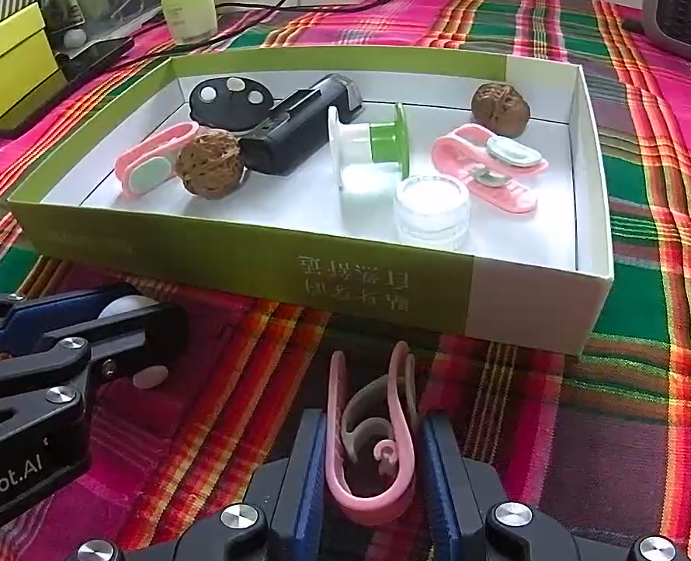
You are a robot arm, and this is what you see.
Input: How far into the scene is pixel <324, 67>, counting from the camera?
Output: It's roughly 241 millimetres from the lens.
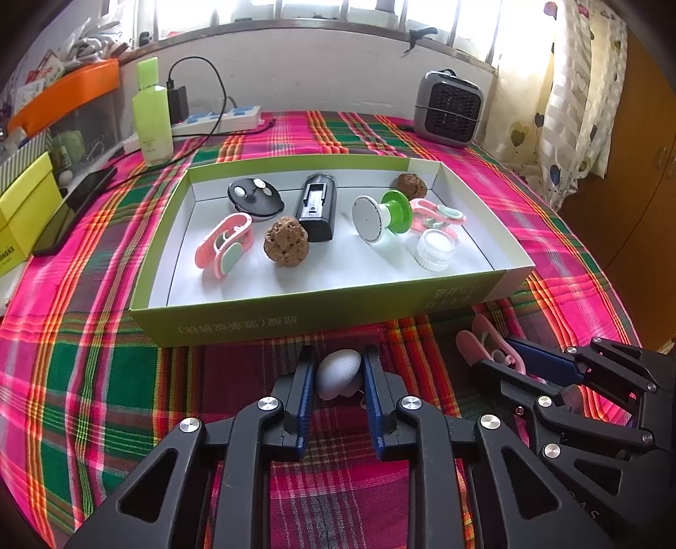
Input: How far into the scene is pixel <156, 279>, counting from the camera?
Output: It's roughly 122 millimetres from the lens.
